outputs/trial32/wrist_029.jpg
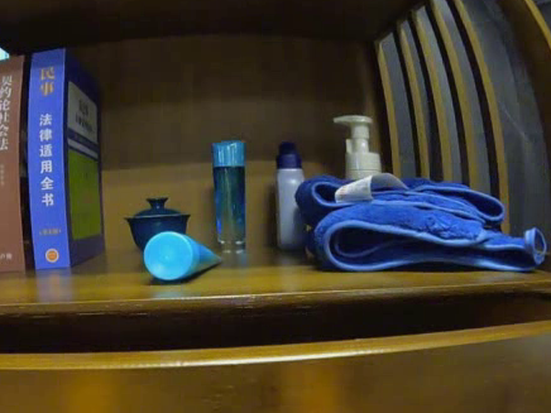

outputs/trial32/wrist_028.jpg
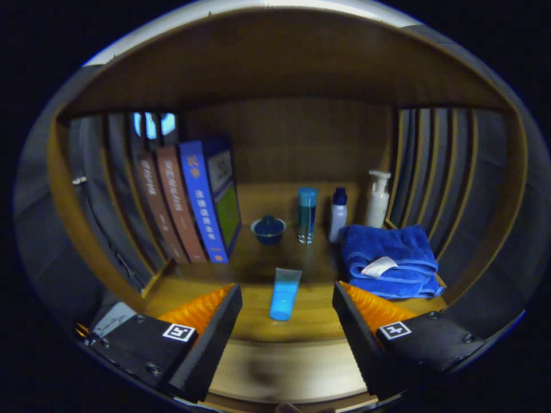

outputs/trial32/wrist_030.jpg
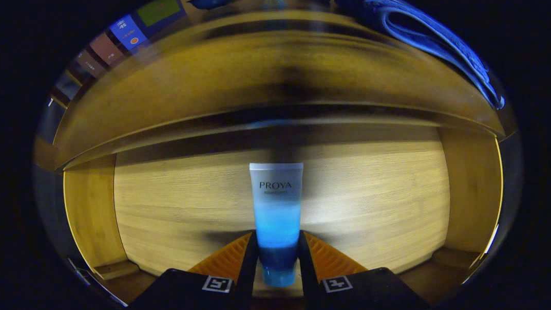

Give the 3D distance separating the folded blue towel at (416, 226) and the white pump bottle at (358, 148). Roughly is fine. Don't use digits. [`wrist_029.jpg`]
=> Twenty-five centimetres.
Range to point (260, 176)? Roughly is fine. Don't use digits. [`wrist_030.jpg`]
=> Eleven centimetres.
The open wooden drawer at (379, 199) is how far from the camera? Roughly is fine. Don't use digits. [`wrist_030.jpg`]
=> Fourteen centimetres.
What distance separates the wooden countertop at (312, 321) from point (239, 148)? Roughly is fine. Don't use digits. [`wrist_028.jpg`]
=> Forty-two centimetres.
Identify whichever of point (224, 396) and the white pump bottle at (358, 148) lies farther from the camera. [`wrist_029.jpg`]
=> The white pump bottle at (358, 148).
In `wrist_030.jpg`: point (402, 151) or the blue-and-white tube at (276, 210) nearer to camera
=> The blue-and-white tube at (276, 210).
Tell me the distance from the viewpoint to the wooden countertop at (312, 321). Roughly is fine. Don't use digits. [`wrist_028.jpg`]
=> Twenty-two centimetres.
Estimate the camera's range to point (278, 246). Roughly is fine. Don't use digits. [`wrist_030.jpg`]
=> Eleven centimetres.
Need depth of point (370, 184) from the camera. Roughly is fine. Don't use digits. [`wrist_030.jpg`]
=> Fourteen centimetres.
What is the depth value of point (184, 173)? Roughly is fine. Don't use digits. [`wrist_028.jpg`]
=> Twenty-seven centimetres.
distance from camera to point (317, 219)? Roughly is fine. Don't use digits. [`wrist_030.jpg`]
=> Fourteen centimetres.
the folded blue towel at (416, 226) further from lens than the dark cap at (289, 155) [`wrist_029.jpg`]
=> No.
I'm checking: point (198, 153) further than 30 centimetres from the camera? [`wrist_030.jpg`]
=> No.
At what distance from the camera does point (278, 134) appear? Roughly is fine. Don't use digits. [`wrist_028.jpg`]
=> Forty centimetres.
